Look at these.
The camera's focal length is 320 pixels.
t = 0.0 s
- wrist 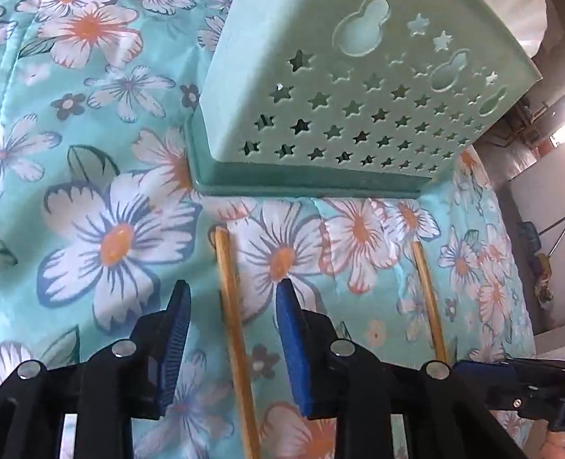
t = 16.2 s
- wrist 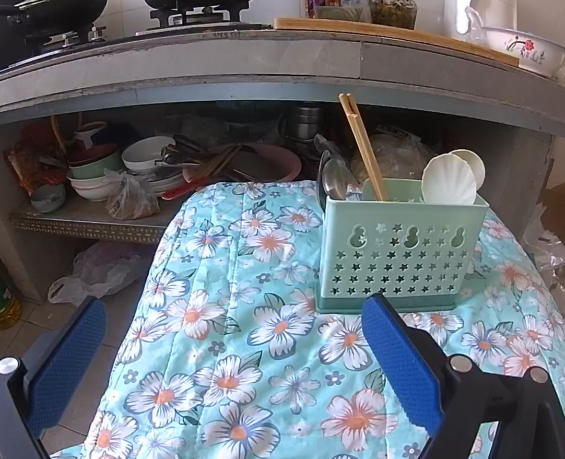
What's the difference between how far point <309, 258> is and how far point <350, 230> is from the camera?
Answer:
The camera's distance to point <309, 258> is greater than its distance to point <350, 230> by 12.3 centimeters.
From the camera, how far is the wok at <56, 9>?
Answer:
In this image, the depth of the wok at <56, 9> is roughly 48.7 centimeters.
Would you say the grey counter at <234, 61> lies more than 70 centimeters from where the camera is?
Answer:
no
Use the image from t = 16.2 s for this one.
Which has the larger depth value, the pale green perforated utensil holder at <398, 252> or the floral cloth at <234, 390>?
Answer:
Seen from the camera, of the pale green perforated utensil holder at <398, 252> and the floral cloth at <234, 390> the further one is the pale green perforated utensil holder.
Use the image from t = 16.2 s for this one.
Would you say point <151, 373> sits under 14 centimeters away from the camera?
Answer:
no
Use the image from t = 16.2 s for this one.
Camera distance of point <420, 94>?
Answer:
From the lens, point <420, 94> is about 45.0 centimeters away.
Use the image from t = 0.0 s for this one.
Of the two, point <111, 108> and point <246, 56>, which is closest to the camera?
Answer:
For point <111, 108> versus point <246, 56>, closer to the camera is point <246, 56>.
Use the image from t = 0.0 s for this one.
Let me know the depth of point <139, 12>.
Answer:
From where the picture was taken, point <139, 12> is about 16.7 centimeters away.
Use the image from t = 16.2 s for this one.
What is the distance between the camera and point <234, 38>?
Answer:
The distance from the camera to point <234, 38> is 40.3 centimeters.
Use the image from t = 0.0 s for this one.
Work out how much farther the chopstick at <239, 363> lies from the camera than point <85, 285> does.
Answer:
Measured from the camera, the chopstick at <239, 363> sits behind point <85, 285> by 2.4 centimeters.
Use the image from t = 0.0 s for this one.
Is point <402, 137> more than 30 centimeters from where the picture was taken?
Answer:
no
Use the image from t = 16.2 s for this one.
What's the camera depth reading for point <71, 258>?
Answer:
Relative to the camera, point <71, 258> sits at a depth of 104.5 centimeters.
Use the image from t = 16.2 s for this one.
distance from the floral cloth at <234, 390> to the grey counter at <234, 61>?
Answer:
Measured in 3D, the distance from the floral cloth at <234, 390> to the grey counter at <234, 61> is 42.9 centimeters.
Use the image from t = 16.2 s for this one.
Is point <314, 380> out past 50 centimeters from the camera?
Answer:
no
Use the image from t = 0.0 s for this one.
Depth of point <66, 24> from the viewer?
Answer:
Relative to the camera, point <66, 24> sits at a depth of 13.6 centimeters.
